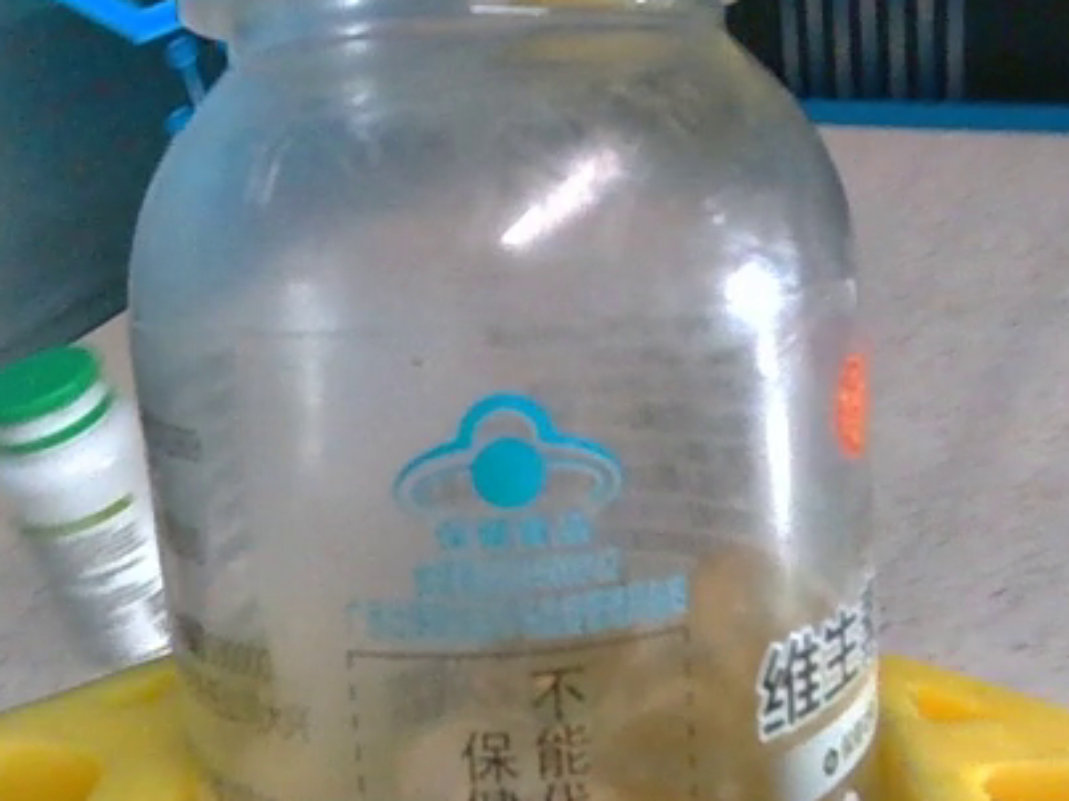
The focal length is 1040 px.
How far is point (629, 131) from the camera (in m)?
0.051
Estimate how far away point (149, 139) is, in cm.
62.9
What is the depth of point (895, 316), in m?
0.453
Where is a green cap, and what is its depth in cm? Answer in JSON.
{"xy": [43, 383], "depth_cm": 31.9}
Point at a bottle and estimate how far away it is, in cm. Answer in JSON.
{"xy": [497, 338], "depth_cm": 4.8}
